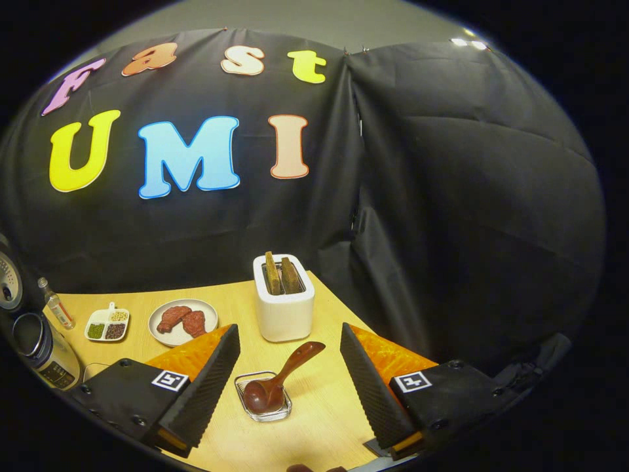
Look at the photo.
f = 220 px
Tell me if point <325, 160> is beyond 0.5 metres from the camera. Yes.
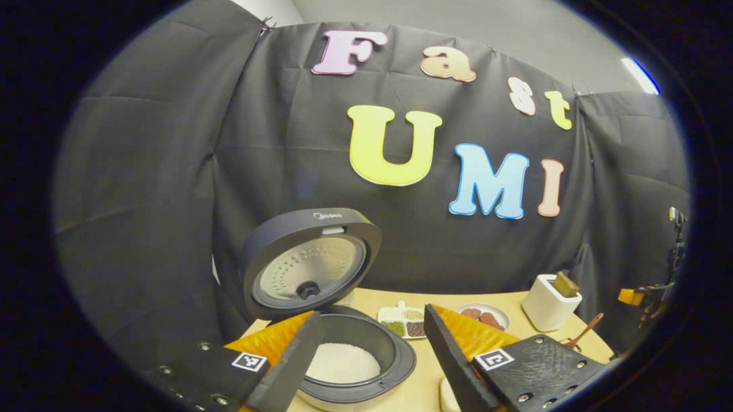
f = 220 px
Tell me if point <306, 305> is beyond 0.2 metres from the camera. Yes.
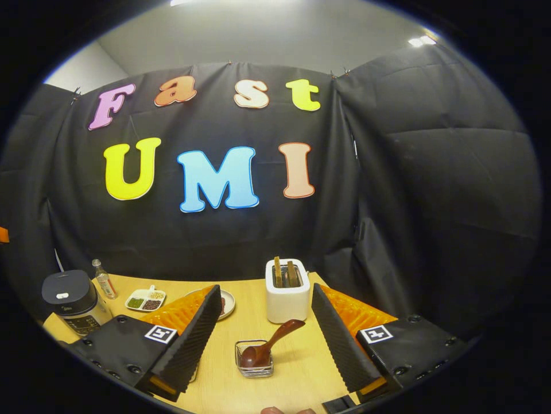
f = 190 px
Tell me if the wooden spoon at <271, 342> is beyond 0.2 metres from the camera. Yes.
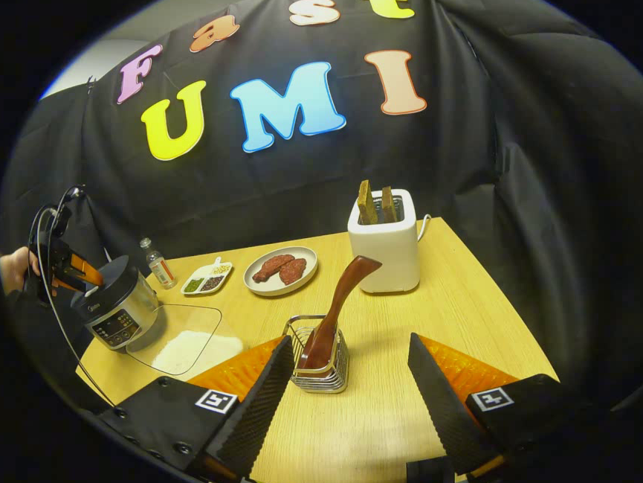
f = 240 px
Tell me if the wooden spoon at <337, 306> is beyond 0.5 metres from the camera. No.
